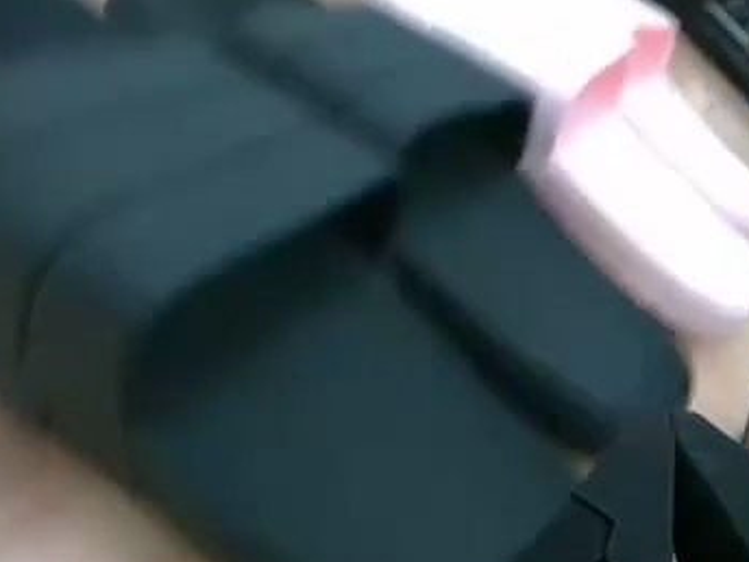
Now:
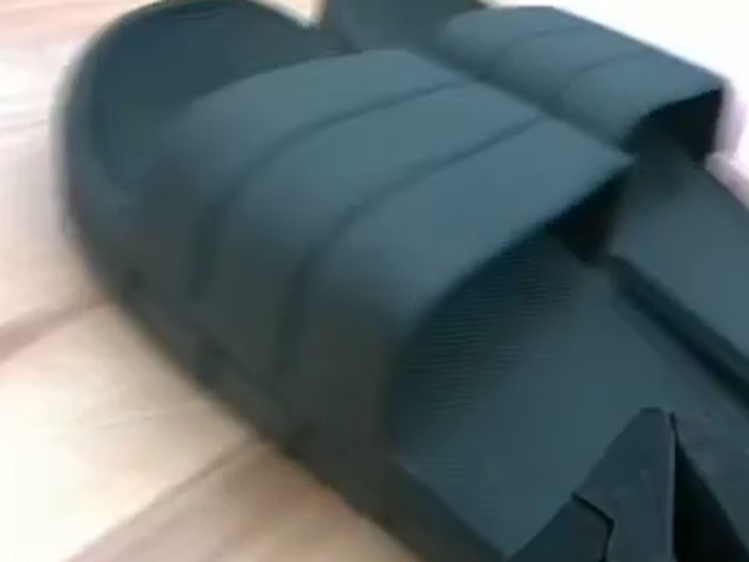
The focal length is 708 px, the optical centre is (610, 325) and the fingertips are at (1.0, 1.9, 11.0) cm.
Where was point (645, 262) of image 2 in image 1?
[429, 259]
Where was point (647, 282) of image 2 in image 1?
[428, 277]
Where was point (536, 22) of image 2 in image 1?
[334, 24]
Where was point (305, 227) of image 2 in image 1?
[45, 223]
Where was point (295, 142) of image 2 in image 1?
[43, 136]
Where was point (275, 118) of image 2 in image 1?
[25, 110]
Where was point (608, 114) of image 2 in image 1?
[394, 122]
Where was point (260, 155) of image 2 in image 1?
[0, 149]
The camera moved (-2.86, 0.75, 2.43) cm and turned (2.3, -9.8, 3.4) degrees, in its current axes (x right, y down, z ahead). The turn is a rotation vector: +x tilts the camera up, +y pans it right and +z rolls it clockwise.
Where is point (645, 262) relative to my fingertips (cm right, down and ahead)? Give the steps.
In image 1: (429, 259)
Lens distortion: small
With the camera's turn undone = (429, 259) rotated by (-2.3, 9.8, -3.4) degrees = (551, 296)
Disparity in x = 551 - 645 = -94 px
Pixels from centre = 551 - 610 = -59 px
Depth = (focal length * move right - pixels from centre * move ahead) / disparity = (708 * (-2.86) - (-59) * 2.43) / (-94) = (-2024.88 - (-143.37)) / (-94) = -1881.51 / (-94) = 20.0 cm
Right of the camera = (x - centre x) * depth / focal length = (645 - 610) * 20.0 / 708 = 1.0 cm
Down from the camera = (y - centre y) * depth / focal length = (262 - 325) * 20.0 / 708 = -1.8 cm
Offset = (right, down, depth) - fingertips = (1.0, -1.8, 20.0) - (1.0, 1.9, 11.0) = (0.0, -3.7, 9.0) cm
Between the fingers? no
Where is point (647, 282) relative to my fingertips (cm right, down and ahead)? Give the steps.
In image 1: (428, 277)
Lens distortion: small
With the camera's turn undone = (428, 277) rotated by (-2.3, 9.8, -3.4) degrees = (551, 314)
Disparity in x = 551 - 647 = -96 px
Pixels from centre = 551 - 610 = -59 px
Depth = (focal length * move right - pixels from centre * move ahead) / disparity = (708 * (-2.86) - (-59) * 2.43) / (-96) = (-2024.88 - (-143.37)) / (-96) = -1881.51 / (-96) = 19.6 cm
Right of the camera = (x - centre x) * depth / focal length = (647 - 610) * 19.6 / 708 = 1.0 cm
Down from the camera = (y - centre y) * depth / focal length = (282 - 325) * 19.6 / 708 = -1.2 cm
Offset = (right, down, depth) - fingertips = (1.0, -1.2, 19.6) - (1.0, 1.9, 11.0) = (0.0, -3.1, 8.6) cm
Between the fingers? no
